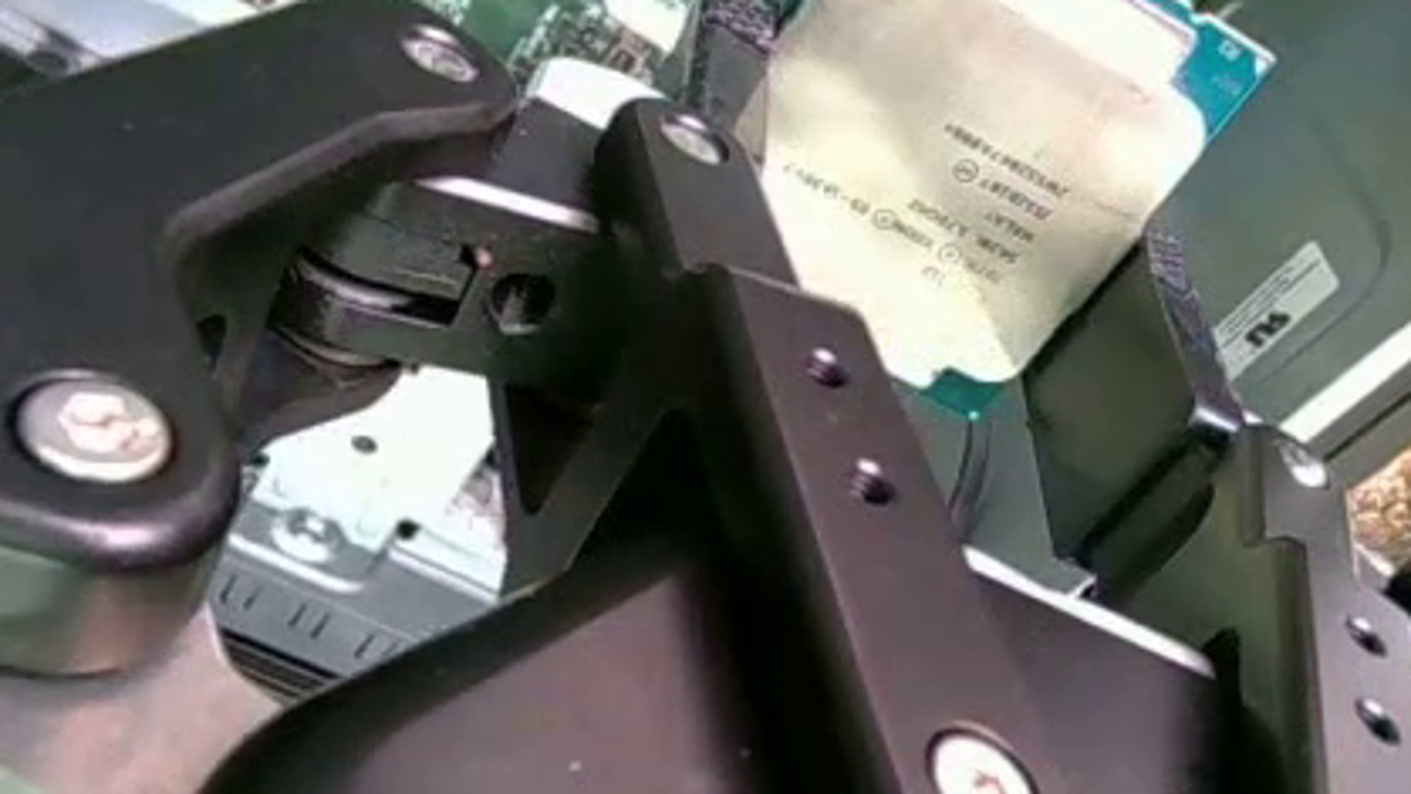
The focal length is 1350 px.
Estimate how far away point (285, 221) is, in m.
0.081
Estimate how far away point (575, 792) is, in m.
0.059
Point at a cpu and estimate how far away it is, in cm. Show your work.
Position in the image: (1021, 72)
Edges: (785, 16), (1127, 245)
Span in pixels = sqrt((1127 - 785)^2 + (245 - 16)^2) = 412 px
True span ≈ 4.0 cm
Distance from the camera = focal length * true span / span in pixels = 1350 * 4.0 / 412 = 13.1 cm
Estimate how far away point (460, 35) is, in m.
0.100
